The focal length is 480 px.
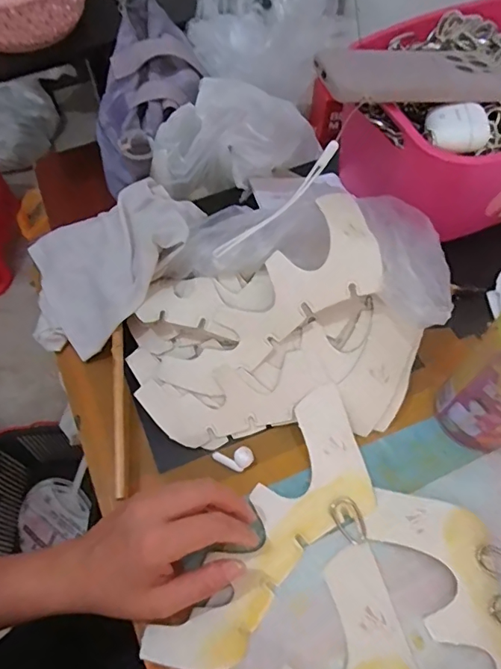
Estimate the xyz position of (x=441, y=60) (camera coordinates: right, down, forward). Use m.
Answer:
(0.161, -0.231, 0.435)

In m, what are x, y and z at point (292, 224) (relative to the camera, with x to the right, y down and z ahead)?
(0.034, -0.092, 0.418)

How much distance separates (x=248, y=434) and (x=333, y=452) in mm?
70

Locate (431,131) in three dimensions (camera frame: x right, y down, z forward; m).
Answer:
(0.145, -0.164, 0.412)

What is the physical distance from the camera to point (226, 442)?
0.394 metres

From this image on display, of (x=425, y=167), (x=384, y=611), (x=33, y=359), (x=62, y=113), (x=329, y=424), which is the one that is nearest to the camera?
(x=384, y=611)

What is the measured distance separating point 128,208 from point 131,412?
207mm

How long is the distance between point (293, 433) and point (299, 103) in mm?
544

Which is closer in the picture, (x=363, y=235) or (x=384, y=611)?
(x=384, y=611)

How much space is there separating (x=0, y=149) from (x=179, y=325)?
1.484 m

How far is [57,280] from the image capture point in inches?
17.71

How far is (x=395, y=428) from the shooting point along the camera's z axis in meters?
0.406

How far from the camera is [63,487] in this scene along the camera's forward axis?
0.995 meters

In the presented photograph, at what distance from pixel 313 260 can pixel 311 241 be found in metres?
0.017

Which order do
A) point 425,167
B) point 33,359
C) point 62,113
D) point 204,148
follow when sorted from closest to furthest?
point 425,167, point 204,148, point 33,359, point 62,113

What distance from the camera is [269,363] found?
0.401 metres

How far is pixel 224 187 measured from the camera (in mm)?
561

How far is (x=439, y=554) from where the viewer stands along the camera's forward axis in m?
0.346

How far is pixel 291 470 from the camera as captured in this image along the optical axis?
0.386 metres

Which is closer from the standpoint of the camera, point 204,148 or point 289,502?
point 289,502

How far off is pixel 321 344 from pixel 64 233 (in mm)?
278

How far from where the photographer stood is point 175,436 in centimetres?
38.9

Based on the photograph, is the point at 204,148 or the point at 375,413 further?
the point at 204,148
